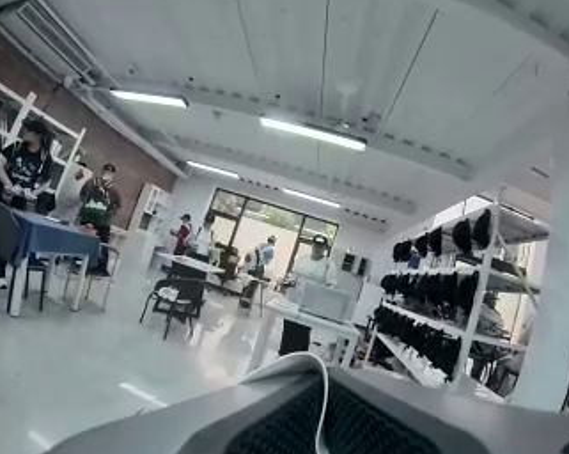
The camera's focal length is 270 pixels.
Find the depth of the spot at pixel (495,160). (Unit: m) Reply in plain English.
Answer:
Estimated at 2.30 meters.
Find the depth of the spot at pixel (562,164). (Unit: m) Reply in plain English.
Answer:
Estimated at 1.29 meters.
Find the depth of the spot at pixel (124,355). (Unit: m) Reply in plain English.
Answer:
Estimated at 1.98 meters.
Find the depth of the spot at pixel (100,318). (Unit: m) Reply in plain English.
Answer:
Estimated at 2.48 meters.
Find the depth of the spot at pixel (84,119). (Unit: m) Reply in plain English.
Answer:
Estimated at 3.73 meters.
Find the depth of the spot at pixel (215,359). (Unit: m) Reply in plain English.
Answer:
Estimated at 2.55 meters.
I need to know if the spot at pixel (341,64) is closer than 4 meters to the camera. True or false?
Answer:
true
